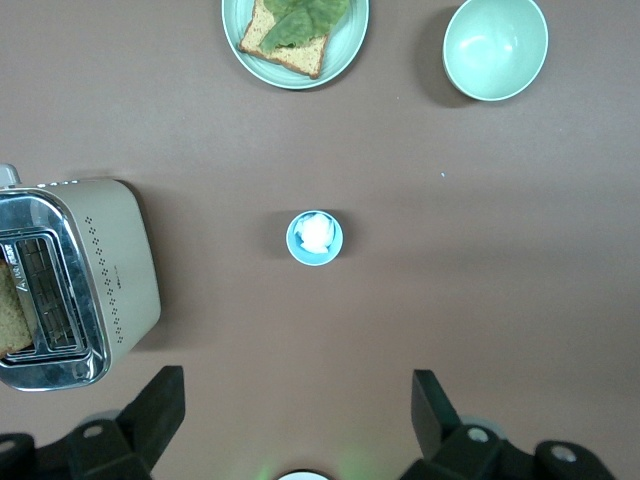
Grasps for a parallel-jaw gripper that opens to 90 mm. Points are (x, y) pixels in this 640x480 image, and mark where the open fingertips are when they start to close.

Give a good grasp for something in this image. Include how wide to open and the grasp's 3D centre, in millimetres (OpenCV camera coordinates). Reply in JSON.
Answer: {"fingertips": [[285, 228], [343, 238]], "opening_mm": 90, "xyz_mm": [-13, -17, 593]}

